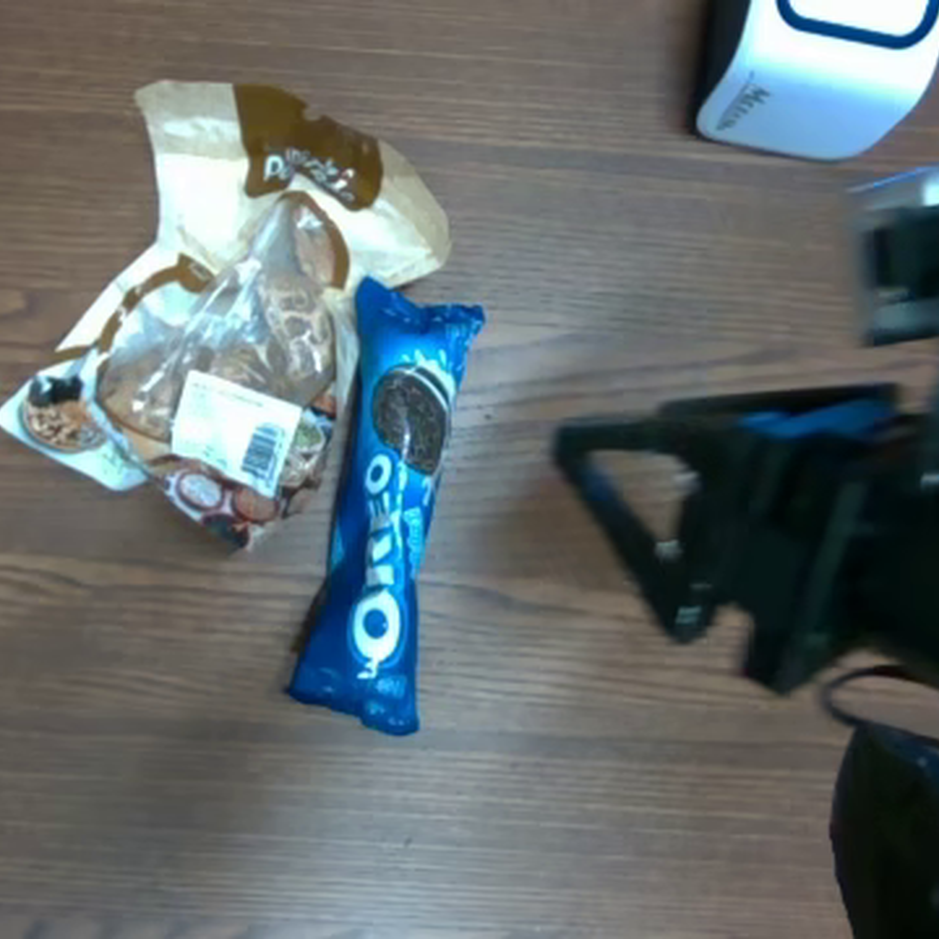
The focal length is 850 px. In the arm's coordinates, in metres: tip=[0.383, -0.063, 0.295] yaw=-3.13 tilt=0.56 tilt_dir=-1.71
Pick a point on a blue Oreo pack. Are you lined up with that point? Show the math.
Blue Oreo pack: at (358, 663)
Spot straight below the gripper: (314, 604)
Offset right in the image ≈ 0.019 m
Offset up in the image ≈ -0.023 m
Image right, in the arm's axes = (cos(yaw), sin(yaw)) = (cos(-3.13), sin(-3.13)) = (-1.000, -0.012)
Image up, in the arm's axes = (-sin(yaw), cos(yaw)) = (0.012, -1.000)
Move = offset right × image right + offset up × image up = 0.019 × (-1.000, -0.012) + (-0.023) × (0.012, -1.000) = (-0.019, 0.023) m
Target = tip + move = (0.383, -0.063) + (-0.019, 0.023) = (0.364, -0.040) m
Length of the move = √((-0.019)² + 0.023²) = 0.030 m
Lined up (within 0.02 m)? 0.030 ≥ 0.02, so no
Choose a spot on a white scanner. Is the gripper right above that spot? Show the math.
White scanner: at (817, 76)
Spot straight below the gripper: (314, 604)
Offset right in the image ≈ 0.218 m
Offset up in the image ≈ 0.235 m
Image right, in the arm's axes = (cos(yaw), sin(yaw)) = (cos(-3.13), sin(-3.13)) = (-1.000, -0.012)
Image up, in the arm's axes = (-sin(yaw), cos(yaw)) = (0.012, -1.000)
Move = offset right × image right + offset up × image up = 0.218 × (-1.000, -0.012) + 0.235 × (0.012, -1.000) = (-0.215, -0.238) m
Target = tip + move = (0.383, -0.063) + (-0.215, -0.238) = (0.168, -0.301) m
Length of the move = √((-0.215)² + (-0.238)²) = 0.321 m
Lined up (within 0.02 m)? 0.321 ≥ 0.02, so no
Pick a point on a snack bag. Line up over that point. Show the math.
Snack bag: at (249, 152)
Spot straight below the gripper: (314, 604)
Offset right in the image ≈ -0.033 m
Offset up in the image ≈ 0.201 m
Image right, in the arm's axes = (cos(yaw), sin(yaw)) = (cos(-3.13), sin(-3.13)) = (-1.000, -0.012)
Image up, in the arm's axes = (-sin(yaw), cos(yaw)) = (0.012, -1.000)
Move = offset right × image right + offset up × image up = -0.033 × (-1.000, -0.012) + 0.201 × (0.012, -1.000) = (0.035, -0.201) m
Target = tip + move = (0.383, -0.063) + (0.035, -0.201) = (0.418, -0.264) m
Length of the move = √(0.035² + (-0.201)²) = 0.204 m
Lined up already (within 0.02 m)? 0.204 ≥ 0.02, so no
